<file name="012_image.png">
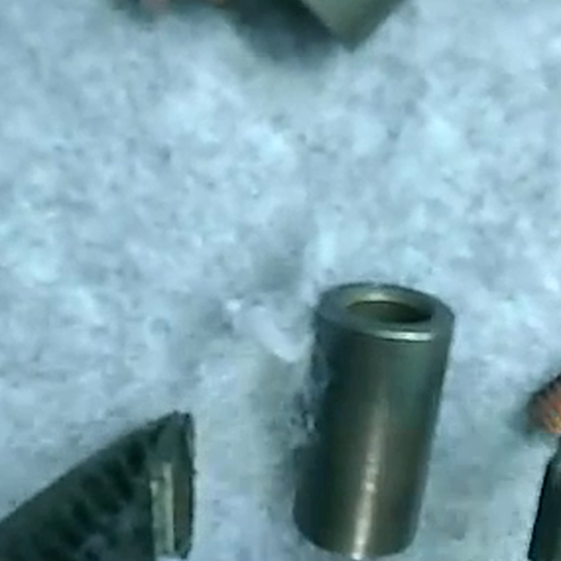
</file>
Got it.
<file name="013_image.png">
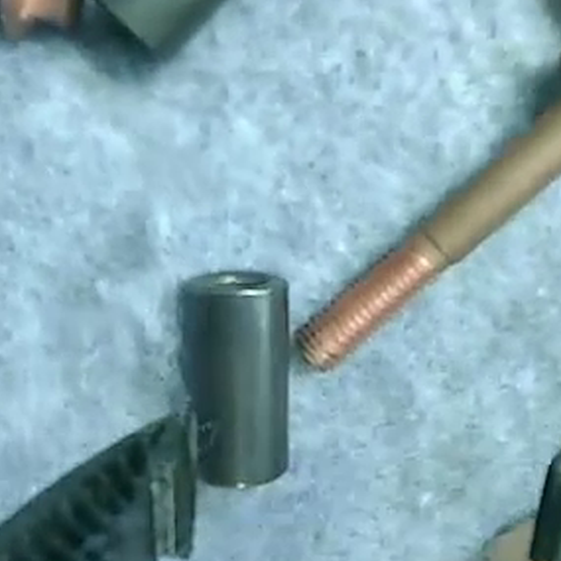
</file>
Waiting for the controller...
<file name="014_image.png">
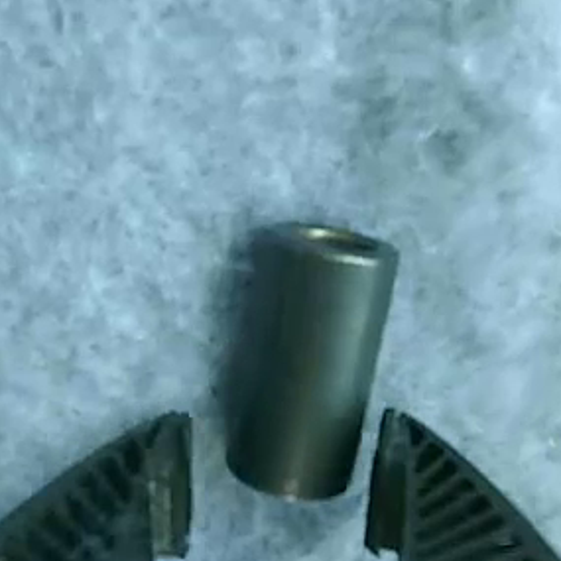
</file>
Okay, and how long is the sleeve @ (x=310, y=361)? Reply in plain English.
At full length, the sleeve @ (x=310, y=361) measures close to 36mm.

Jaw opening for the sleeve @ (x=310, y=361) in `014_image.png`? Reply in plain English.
Measured across, the sleeve @ (x=310, y=361) in `014_image.png` comes to 21mm.

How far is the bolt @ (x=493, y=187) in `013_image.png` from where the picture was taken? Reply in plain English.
As far as I can tell, the bolt @ (x=493, y=187) in `013_image.png` is 152mm from the camera.

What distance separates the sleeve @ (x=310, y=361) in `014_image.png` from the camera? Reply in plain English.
The sleeve @ (x=310, y=361) in `014_image.png` appears at a camera distance of 114mm.

